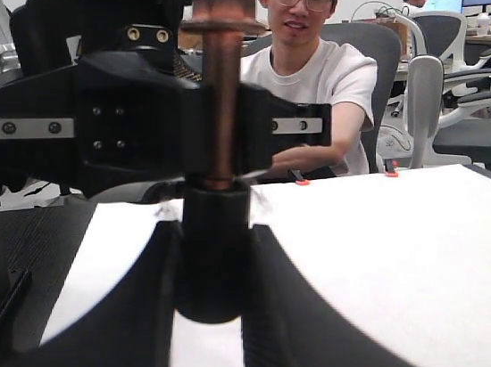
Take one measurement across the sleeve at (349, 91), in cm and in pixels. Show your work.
Actual span ≈ 7.6 cm
Edges: (332, 90), (371, 93)
Span in pixels = √((371 - 332)² + (93 - 90)²) = 39 px
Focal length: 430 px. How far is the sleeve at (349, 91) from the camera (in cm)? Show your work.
Depth = focal length · actual span / span in pixels = 430 · 7.6 / 39 = 83.8 cm
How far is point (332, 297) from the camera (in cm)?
41.1
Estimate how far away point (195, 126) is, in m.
0.10
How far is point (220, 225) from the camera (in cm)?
10.1
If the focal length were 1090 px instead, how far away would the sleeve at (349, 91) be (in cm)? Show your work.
Depth = focal length · actual span / span in pixels = 1090 · 7.6 / 39 = 212.4 cm
